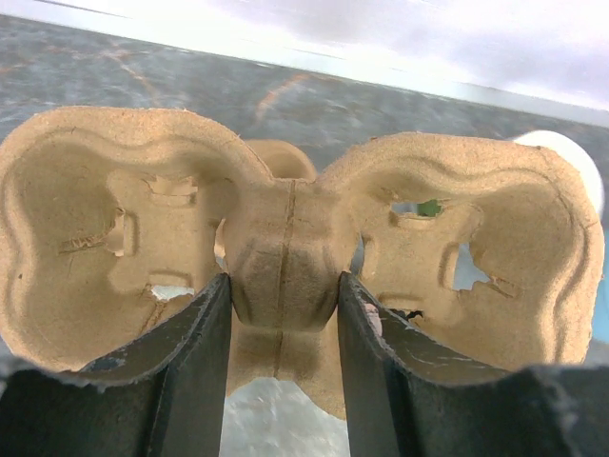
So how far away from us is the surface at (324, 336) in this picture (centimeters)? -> The camera is 14.8 cm from the surface at (324, 336).
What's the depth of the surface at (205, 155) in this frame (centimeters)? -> Around 13.6 cm.
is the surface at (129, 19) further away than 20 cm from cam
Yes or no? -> Yes
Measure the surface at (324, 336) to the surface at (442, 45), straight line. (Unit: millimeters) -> Around 385 mm, point to point.
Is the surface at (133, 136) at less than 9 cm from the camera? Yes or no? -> No
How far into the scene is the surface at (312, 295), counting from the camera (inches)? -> The camera is 5.3 in from the surface at (312, 295).
